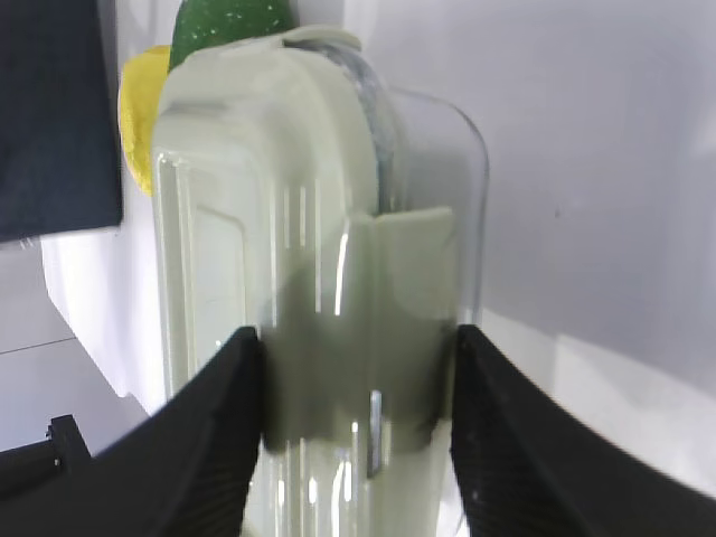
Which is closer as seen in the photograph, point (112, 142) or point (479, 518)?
point (479, 518)

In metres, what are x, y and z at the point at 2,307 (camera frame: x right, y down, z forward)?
(-0.708, 0.117, 1.095)

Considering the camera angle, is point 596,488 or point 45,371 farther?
point 45,371

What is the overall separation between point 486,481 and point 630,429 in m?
0.044

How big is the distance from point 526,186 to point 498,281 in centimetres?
2.5

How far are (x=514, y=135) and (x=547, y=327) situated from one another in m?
0.045

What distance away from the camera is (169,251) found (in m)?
0.132

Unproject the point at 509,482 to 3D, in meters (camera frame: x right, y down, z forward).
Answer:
(0.021, 0.033, 0.077)

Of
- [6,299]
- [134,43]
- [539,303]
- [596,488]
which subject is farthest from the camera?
[6,299]

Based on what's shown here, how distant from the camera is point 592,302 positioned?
0.117 metres

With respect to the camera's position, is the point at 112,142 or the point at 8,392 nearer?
the point at 112,142

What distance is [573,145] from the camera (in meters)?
0.116

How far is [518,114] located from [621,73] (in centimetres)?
2.4

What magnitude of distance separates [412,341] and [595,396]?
0.052 metres

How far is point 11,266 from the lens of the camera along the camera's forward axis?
109.3 centimetres

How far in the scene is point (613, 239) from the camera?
0.366 feet

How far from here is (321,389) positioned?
3.77 inches

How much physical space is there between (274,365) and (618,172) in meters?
0.076

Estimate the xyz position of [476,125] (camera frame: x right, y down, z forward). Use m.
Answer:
(0.028, -0.030, 0.135)

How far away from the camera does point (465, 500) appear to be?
0.338 ft

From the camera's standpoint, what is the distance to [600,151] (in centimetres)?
11.1

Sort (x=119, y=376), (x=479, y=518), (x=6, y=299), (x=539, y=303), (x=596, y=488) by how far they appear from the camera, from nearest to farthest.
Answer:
(x=596, y=488)
(x=479, y=518)
(x=539, y=303)
(x=119, y=376)
(x=6, y=299)

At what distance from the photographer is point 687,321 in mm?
103
